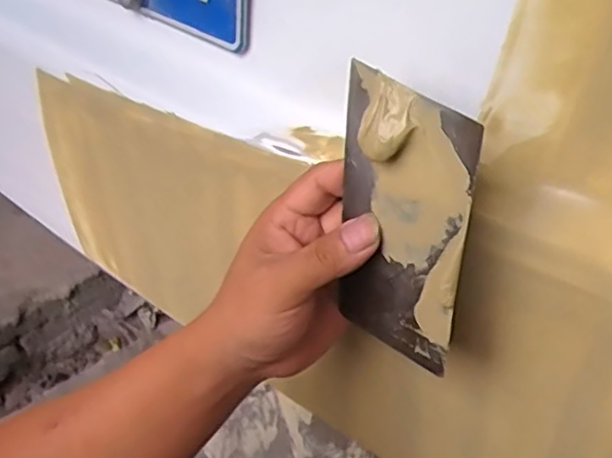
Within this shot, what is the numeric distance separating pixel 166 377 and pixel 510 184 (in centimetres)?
20.9

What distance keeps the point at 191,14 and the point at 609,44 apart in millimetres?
253

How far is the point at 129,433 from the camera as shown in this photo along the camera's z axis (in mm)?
355

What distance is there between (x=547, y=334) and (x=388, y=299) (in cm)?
7.9

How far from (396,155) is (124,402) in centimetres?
20.6

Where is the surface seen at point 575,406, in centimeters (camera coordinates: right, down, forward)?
(13.5, 8.9, 31.0)

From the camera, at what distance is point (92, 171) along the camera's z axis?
0.506 m

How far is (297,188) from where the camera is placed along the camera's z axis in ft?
1.062

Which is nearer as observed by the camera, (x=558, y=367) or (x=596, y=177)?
(x=596, y=177)

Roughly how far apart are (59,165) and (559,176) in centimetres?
40.3

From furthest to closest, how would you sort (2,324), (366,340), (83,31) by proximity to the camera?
(2,324) > (83,31) > (366,340)

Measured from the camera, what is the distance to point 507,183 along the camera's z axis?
0.289 m

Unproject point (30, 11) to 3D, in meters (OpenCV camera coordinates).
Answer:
(-0.205, -0.163, 0.485)

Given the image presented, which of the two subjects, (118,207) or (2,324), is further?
(2,324)

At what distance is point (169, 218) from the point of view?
49.8cm

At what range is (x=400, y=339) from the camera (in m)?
0.318

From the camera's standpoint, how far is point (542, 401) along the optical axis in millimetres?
325

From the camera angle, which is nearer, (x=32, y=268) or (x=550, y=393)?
(x=550, y=393)

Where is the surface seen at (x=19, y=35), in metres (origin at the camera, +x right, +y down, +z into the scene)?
(-0.214, -0.145, 0.487)

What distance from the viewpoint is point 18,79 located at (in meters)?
0.489

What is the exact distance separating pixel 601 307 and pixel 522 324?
0.137 ft

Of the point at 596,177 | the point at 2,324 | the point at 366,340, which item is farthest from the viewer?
the point at 2,324

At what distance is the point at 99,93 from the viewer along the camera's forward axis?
0.432 meters
